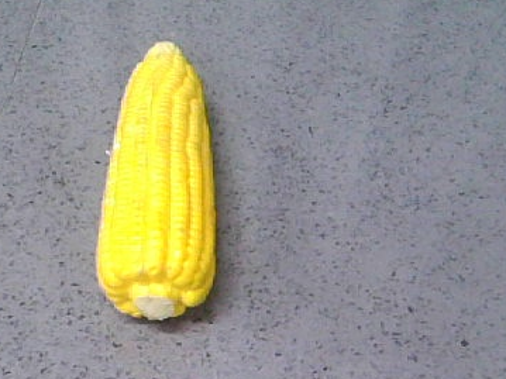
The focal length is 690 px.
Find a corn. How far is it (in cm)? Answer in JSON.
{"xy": [157, 226], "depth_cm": 28.5}
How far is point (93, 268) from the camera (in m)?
0.33
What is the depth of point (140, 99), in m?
0.34
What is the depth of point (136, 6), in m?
0.47
